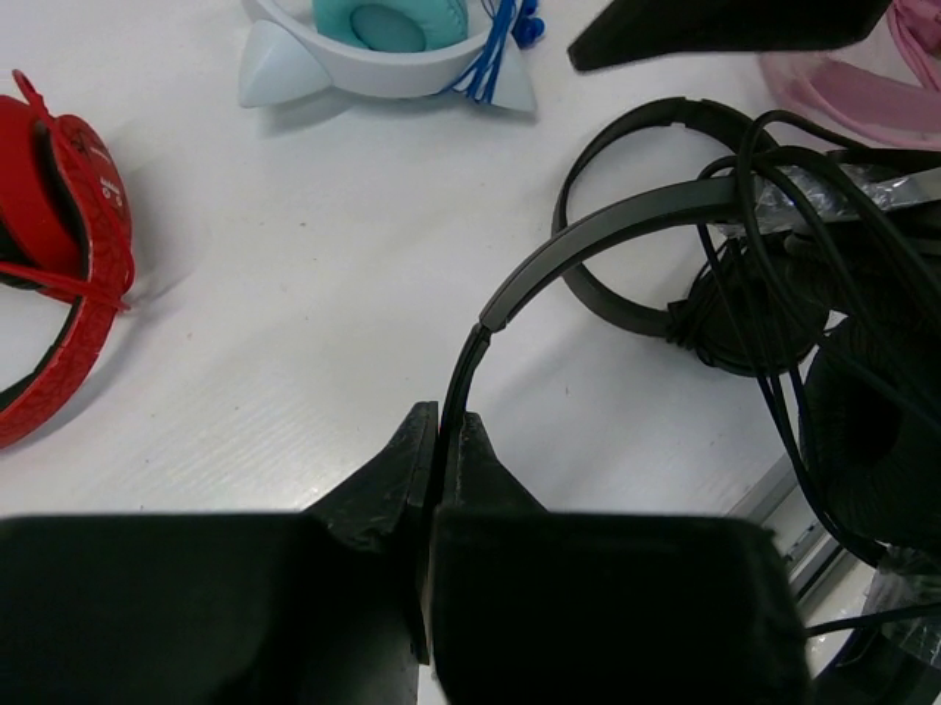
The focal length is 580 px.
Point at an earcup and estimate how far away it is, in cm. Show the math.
Position in the image: (380, 25)
Edges: (318, 26), (466, 26)
Size in pixels = 466 − 318 = 148 px
Physical size ≈ 8.2 cm
Distance from the camera = focal length × physical size ÷ size in pixels = 580 × 8.2 ÷ 148 = 32.1 cm
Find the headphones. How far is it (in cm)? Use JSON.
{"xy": [63, 199], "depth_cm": 25.6}
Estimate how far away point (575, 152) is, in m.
0.367
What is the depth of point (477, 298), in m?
0.333
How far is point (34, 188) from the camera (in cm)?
24.2
